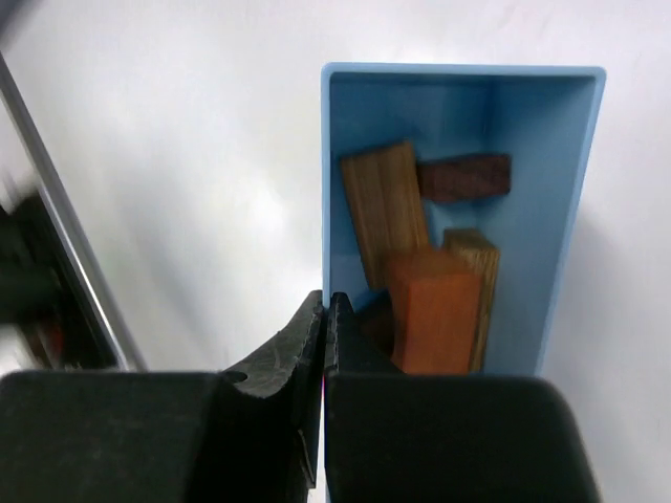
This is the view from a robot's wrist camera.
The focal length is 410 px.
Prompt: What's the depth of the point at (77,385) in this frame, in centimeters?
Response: Approx. 3.3 cm.

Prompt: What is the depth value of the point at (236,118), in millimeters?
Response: Approx. 308 mm.

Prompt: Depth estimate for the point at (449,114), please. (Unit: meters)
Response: Approx. 0.164 m.

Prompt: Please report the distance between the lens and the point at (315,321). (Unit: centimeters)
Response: Approx. 11.0 cm.

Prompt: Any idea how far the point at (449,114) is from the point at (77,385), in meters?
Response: Approx. 0.159 m.

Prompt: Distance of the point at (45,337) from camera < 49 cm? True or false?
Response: True.

